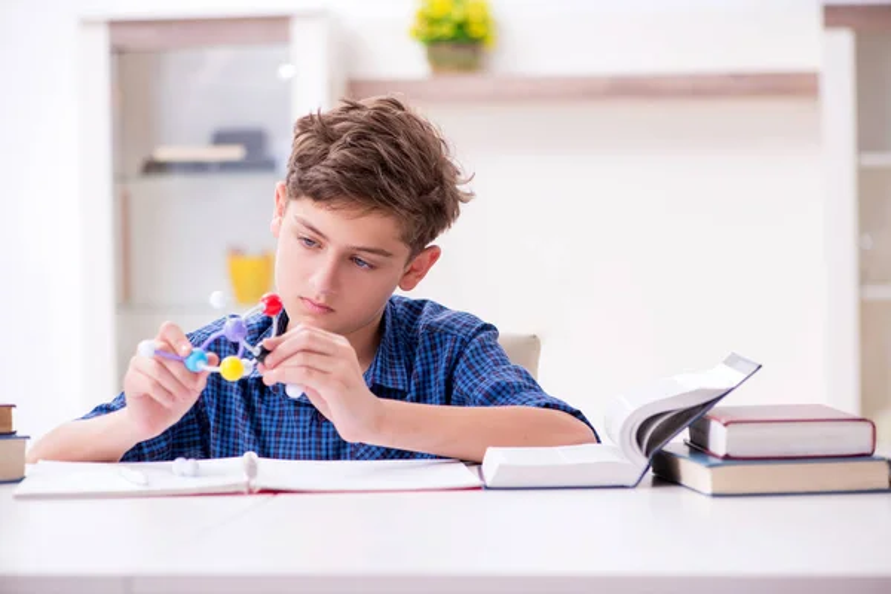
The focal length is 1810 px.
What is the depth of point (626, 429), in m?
2.195
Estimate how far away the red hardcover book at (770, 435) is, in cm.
215.3
